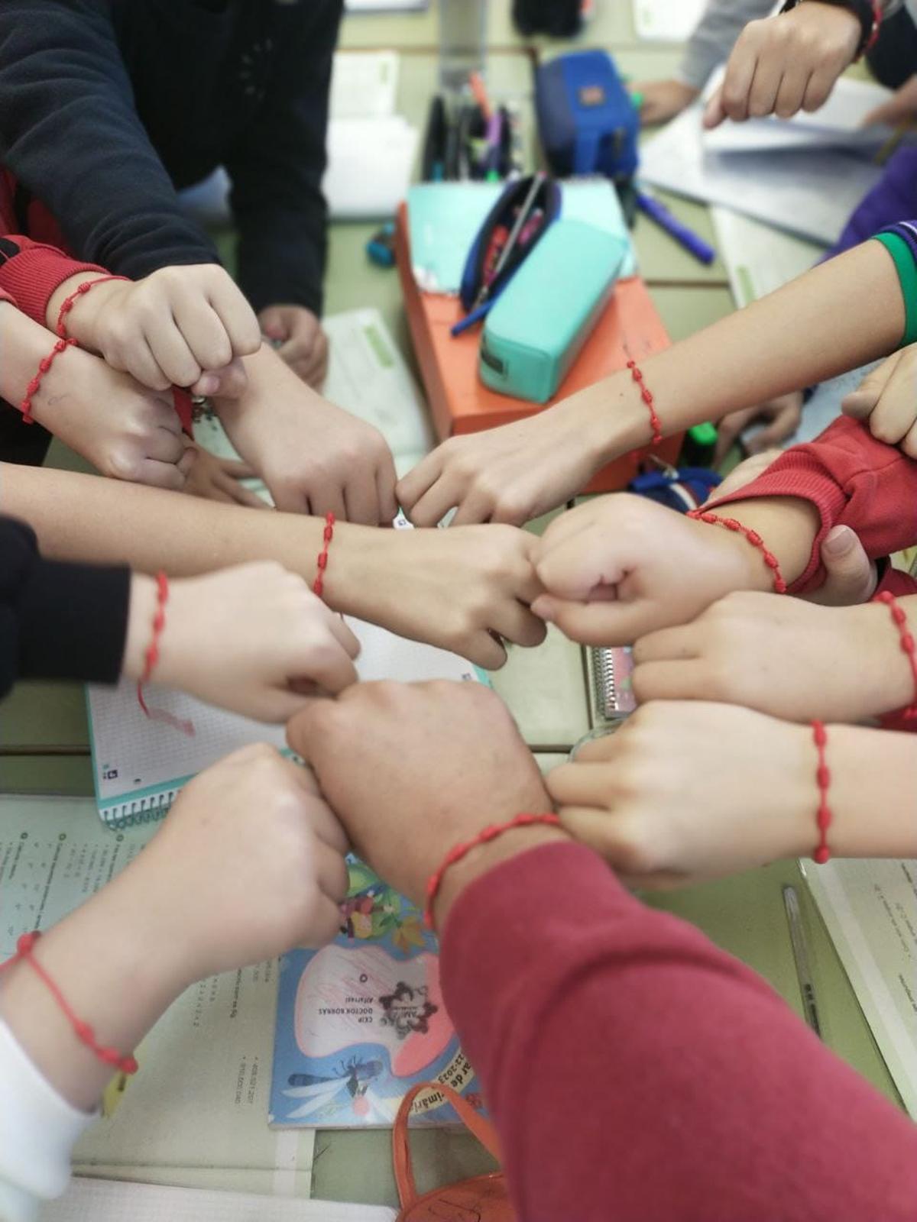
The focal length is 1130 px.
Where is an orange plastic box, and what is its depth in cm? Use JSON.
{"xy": [493, 407], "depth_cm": 75.7}
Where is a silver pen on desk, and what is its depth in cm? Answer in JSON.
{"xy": [801, 957], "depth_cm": 59.9}
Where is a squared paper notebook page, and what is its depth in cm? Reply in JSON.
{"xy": [179, 755], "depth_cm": 63.1}
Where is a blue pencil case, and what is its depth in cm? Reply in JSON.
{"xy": [549, 311], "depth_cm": 74.7}
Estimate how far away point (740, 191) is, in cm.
98.0
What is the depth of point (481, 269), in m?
0.793
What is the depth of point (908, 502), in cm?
62.0
